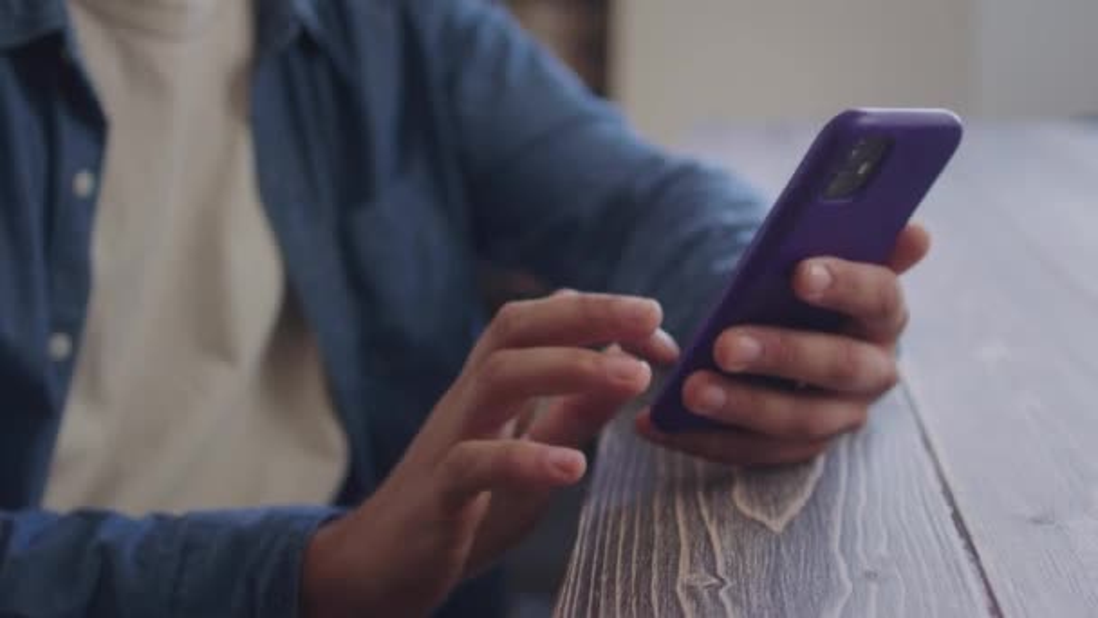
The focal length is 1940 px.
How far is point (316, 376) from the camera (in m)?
1.008
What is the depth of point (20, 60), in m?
0.905
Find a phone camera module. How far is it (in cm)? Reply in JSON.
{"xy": [856, 168], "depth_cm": 64.1}
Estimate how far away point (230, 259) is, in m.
0.966
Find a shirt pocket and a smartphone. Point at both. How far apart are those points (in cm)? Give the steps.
Shirt pocket: at (412, 277), depth ≈ 104.2 cm
Smartphone: at (815, 224), depth ≈ 65.2 cm
Difference in the image plane ≈ 16.3 cm
Depth difference = 104.2 - 65.2 = 39.0 cm
Distance = sqrt(difference in the image plane^2 + depth difference^2) = sqrt(16.3^2 + 39.0^2) = 42.3 cm
